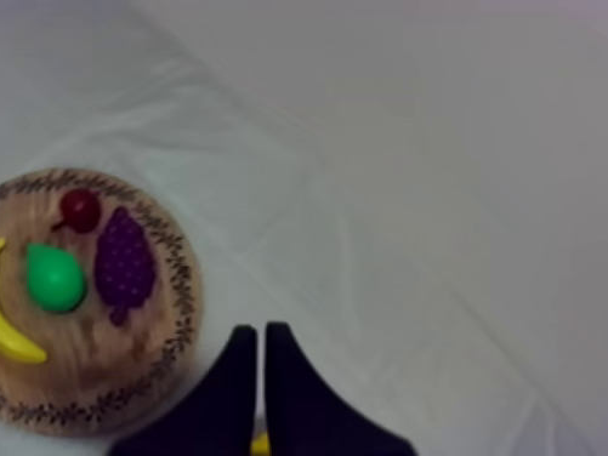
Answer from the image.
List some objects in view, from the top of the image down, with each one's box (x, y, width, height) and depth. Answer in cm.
- red toy cherry: [52, 188, 50, 46]; 46.0 cm
- purple toy grapes: [93, 206, 62, 120]; 43.3 cm
- green toy pear: [25, 243, 61, 70]; 40.7 cm

